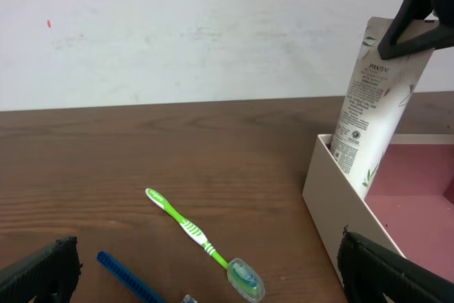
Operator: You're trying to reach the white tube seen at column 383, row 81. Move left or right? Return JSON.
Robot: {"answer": "right"}
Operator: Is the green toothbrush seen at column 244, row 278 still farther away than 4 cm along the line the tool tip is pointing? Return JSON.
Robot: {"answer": true}
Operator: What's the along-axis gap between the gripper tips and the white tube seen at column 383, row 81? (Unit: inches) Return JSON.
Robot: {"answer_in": 6.4}
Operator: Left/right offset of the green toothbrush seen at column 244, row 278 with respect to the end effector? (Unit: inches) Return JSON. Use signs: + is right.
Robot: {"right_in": 1.4}
